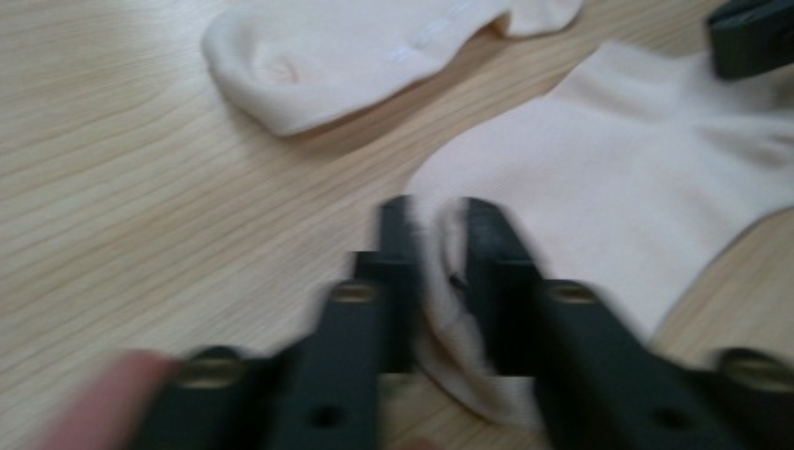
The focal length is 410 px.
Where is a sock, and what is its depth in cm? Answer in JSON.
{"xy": [632, 165], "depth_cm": 13.8}
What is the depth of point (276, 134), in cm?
14.1
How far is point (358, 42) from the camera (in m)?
0.170
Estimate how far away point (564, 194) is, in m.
0.126
